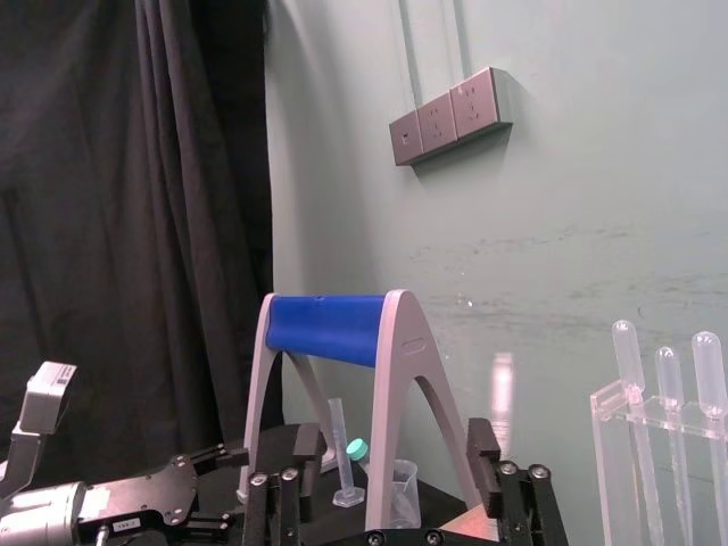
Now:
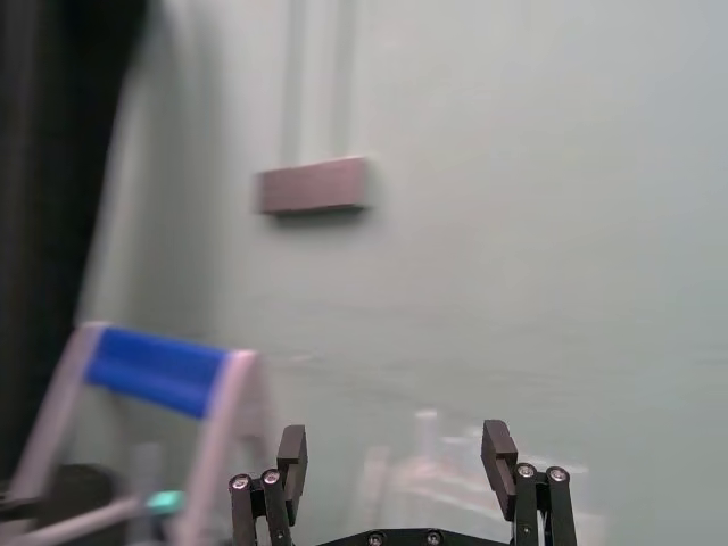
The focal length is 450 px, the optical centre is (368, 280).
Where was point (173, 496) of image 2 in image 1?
[359, 443]
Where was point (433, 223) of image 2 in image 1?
[592, 117]
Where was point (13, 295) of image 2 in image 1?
[210, 289]
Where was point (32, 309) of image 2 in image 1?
[226, 299]
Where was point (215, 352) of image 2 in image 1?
[374, 298]
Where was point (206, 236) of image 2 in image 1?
[353, 203]
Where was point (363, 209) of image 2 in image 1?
[505, 128]
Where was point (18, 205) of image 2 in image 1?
[197, 212]
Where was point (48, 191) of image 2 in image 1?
[216, 195]
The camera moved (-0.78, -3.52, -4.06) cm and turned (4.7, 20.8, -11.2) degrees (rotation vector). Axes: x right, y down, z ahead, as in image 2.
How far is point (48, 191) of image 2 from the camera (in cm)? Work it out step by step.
Match in image 1: (216, 195)
Lens distortion: small
Without the rotation = (216, 195) rotated by (-4.7, -20.8, 11.2) degrees = (26, 168)
Shift in y = 168 - 191 = -23 px
Pixels from centre = 168 - 280 = -112 px
Depth = (focal length * move down - pixels from centre * move ahead) / shift = (450 * (-3.52) - (-112) * (-4.06)) / (-23) = (-1584 - 454.72) / (-23) = -2038.72 / (-23) = 88.6 cm
